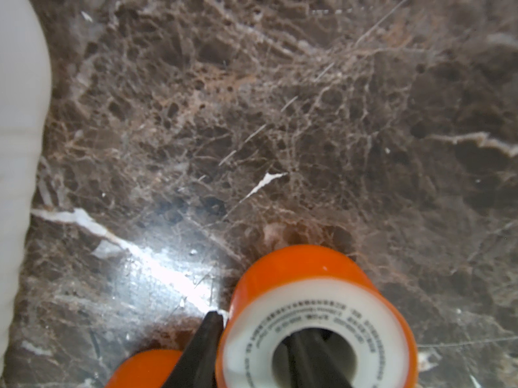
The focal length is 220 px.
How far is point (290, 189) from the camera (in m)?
0.093
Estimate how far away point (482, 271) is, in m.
0.097
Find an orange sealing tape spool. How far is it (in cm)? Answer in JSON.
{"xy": [305, 287], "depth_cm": 7.3}
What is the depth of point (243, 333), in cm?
7.6
